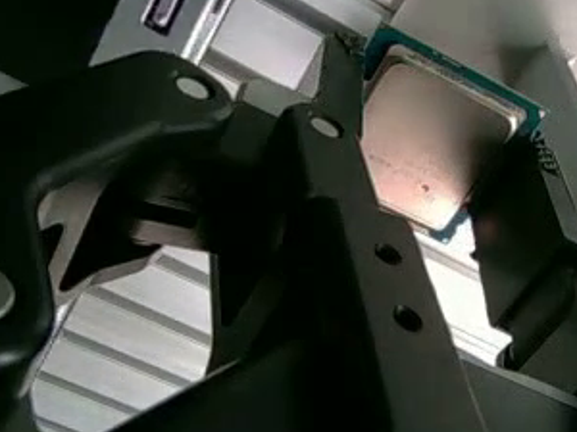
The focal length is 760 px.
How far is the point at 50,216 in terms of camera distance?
8.9 centimetres

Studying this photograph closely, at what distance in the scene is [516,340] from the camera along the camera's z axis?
0.128 m

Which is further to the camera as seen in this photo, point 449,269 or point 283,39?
point 449,269

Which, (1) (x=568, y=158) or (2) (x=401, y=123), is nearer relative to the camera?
(2) (x=401, y=123)

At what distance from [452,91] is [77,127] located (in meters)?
0.074

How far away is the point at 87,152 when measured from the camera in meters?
0.090

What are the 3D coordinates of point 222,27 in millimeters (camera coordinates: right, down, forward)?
(-29, -83, 337)

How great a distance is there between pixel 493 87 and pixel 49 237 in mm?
87

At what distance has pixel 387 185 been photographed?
0.153m

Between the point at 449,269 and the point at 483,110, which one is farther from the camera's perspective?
the point at 449,269

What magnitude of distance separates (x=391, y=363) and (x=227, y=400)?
1.6 cm

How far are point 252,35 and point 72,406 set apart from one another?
276 millimetres

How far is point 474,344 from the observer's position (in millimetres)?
426

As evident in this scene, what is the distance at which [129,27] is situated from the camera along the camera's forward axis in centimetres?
15.6

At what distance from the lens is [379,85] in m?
0.141

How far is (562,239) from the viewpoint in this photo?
0.404ft

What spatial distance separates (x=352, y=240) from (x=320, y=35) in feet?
0.851

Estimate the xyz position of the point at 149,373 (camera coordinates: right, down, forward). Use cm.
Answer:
(-8.1, 9.3, 46.8)

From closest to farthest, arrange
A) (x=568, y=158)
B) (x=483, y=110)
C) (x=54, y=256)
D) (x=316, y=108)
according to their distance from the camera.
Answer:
(x=54, y=256)
(x=316, y=108)
(x=483, y=110)
(x=568, y=158)

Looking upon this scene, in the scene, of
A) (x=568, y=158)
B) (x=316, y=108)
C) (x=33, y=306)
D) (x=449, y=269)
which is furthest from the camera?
(x=449, y=269)

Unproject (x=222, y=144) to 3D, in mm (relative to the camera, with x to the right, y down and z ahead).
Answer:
(-9, -10, 109)

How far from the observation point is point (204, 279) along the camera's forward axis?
0.421 metres

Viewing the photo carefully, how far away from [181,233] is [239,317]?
0.015 meters
